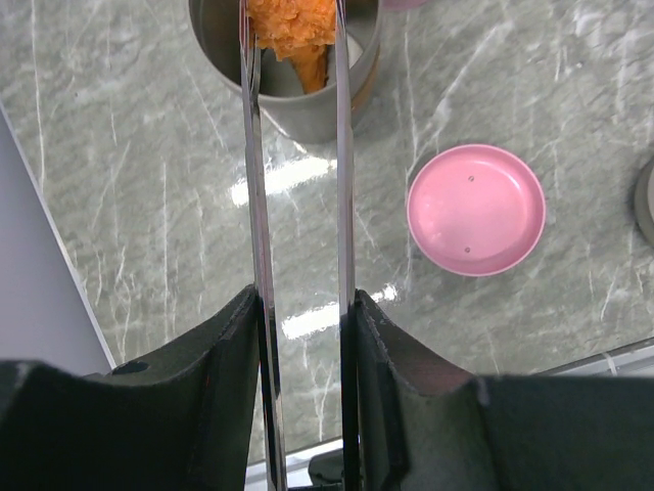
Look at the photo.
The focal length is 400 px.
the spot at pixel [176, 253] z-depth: 39.3 centimetres.
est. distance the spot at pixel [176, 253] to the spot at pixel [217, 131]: 12.4 centimetres.
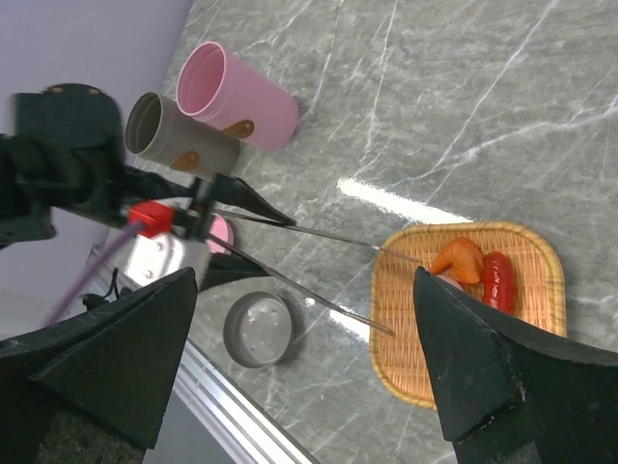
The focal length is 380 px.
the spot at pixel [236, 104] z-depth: 51.7 centimetres.
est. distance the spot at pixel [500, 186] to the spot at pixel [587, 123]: 10.1 centimetres.
